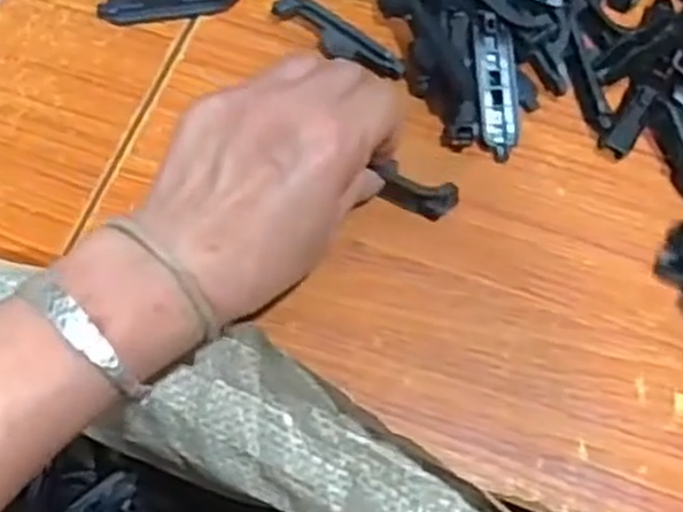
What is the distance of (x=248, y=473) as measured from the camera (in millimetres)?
380

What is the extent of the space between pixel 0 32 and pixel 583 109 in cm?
30.5

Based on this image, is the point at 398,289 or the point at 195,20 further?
the point at 195,20

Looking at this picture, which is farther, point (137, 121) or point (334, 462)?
point (137, 121)

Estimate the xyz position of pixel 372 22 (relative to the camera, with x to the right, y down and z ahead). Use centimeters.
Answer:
(1.7, -12.5, 44.4)

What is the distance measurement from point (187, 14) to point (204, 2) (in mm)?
12

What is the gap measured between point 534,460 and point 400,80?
19.2 cm

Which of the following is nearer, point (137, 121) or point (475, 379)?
point (475, 379)

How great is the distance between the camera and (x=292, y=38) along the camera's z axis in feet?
1.447

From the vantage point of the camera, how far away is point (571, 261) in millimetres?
403

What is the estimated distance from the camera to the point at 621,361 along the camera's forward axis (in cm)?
38.4

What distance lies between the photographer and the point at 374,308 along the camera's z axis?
15.42 inches

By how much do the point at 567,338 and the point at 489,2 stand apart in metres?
0.172

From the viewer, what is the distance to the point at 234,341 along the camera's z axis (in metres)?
0.363

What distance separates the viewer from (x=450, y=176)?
1.366 feet

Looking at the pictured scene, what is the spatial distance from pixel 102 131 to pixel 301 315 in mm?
136

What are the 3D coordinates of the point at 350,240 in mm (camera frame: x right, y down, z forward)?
(4, -8, 399)

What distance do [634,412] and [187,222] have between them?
0.682 feet

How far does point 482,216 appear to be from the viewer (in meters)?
0.410

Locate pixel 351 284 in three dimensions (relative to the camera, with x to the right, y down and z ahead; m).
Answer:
(0.005, 0.012, 0.395)

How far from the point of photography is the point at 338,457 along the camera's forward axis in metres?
0.366
